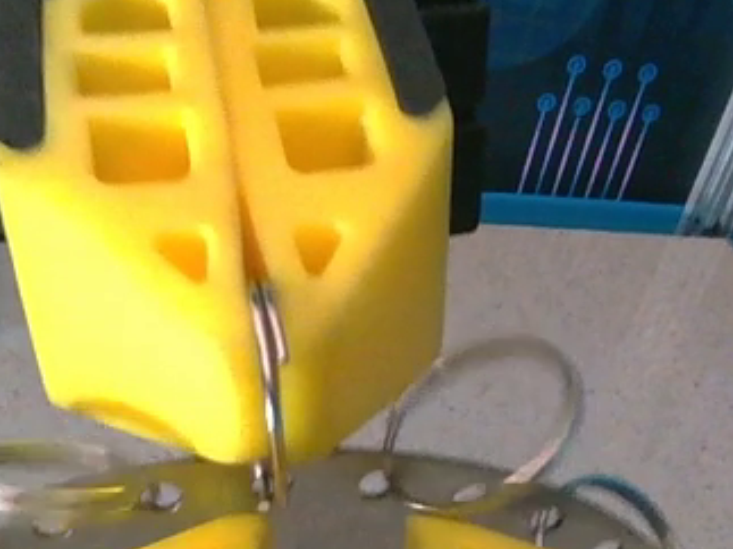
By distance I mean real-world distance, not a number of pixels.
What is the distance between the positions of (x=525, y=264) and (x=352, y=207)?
673mm

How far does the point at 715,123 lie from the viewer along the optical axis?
0.887m

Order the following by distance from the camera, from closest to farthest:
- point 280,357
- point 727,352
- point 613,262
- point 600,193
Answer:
point 280,357 < point 727,352 < point 613,262 < point 600,193

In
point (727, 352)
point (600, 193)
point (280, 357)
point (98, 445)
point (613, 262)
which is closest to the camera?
point (280, 357)

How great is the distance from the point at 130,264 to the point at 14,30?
3.8 centimetres

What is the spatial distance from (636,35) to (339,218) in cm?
79.4

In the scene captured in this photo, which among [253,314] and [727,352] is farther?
[727,352]

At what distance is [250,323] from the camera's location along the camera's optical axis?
82mm

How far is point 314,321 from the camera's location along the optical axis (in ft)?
0.273

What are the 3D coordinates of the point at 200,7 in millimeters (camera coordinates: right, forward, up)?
(-20, 106, 33)

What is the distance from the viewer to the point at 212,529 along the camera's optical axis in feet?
0.282

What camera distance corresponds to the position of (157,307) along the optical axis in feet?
0.272

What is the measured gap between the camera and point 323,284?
0.085 m

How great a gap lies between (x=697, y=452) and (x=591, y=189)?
371 mm

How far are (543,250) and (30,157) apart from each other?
0.711 meters

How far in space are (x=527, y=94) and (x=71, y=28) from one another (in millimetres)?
758

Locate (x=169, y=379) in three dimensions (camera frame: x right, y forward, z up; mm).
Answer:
(-19, 87, -10)

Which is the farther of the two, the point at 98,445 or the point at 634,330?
the point at 634,330

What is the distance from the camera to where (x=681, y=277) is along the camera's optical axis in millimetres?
785

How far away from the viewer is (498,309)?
684mm

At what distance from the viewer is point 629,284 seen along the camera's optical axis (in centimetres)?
75.5

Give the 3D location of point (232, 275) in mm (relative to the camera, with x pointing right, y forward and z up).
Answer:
(-13, 84, 0)

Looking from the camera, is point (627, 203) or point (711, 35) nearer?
point (711, 35)
